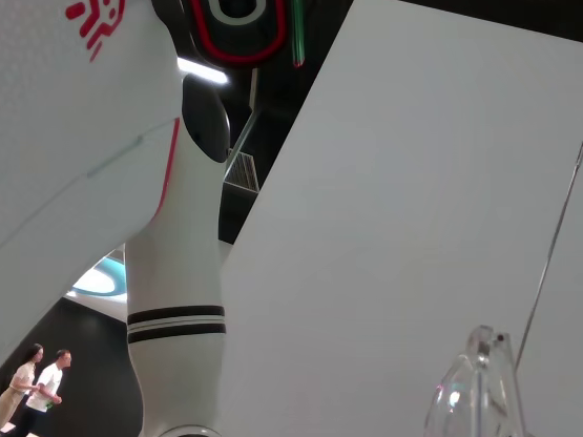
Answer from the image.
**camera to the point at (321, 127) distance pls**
35.3 inches

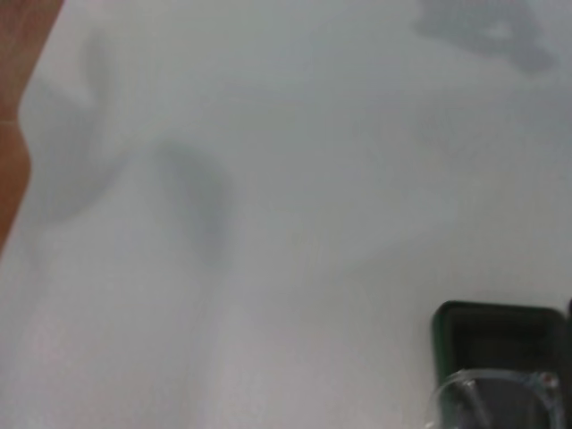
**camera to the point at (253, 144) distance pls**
13.3 inches

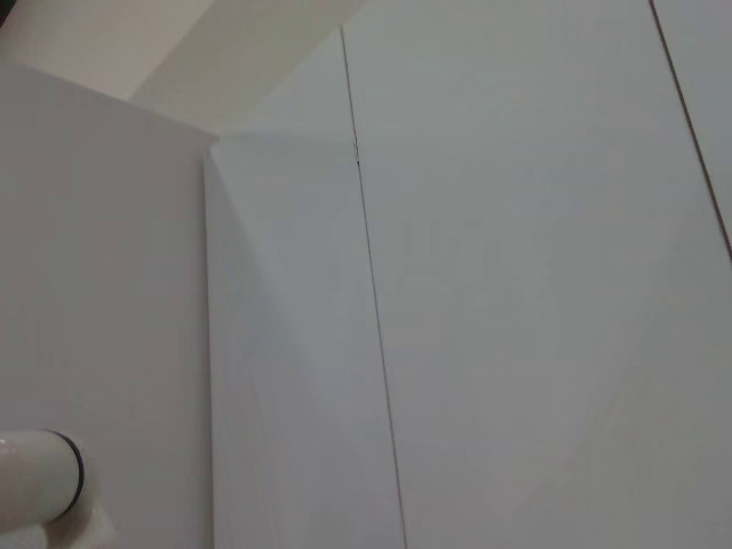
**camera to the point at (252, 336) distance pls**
41.3 inches

